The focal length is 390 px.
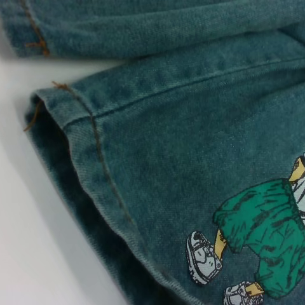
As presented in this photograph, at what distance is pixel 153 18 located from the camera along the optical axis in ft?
0.698

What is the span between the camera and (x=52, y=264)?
0.548 feet

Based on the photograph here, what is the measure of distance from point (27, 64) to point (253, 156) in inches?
5.35

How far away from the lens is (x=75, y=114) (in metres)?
0.180

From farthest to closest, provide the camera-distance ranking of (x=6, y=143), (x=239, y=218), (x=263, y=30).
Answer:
(x=263, y=30) > (x=239, y=218) > (x=6, y=143)

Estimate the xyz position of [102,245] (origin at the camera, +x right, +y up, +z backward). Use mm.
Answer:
(-23, -42, -178)

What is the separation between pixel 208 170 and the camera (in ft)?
0.703

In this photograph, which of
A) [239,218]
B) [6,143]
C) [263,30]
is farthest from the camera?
[263,30]

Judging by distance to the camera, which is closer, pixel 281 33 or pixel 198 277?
pixel 198 277

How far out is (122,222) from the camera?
18.1 cm

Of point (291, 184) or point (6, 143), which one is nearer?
point (6, 143)

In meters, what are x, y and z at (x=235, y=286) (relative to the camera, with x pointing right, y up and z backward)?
(0.044, -0.070, -0.202)

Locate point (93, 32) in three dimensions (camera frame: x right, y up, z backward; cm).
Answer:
(-3.0, 6.1, -19.9)

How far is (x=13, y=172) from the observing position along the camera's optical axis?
171mm

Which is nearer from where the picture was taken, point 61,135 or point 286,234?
point 61,135

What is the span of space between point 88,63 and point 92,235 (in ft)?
0.292

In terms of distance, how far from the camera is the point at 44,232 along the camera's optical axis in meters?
0.170

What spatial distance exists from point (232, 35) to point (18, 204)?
164 mm

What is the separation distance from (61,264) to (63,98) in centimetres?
7.4

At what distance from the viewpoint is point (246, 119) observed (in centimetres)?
23.8

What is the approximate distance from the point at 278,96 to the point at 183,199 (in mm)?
107

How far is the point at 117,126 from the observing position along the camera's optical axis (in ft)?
0.633

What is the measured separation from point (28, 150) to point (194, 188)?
8.6cm
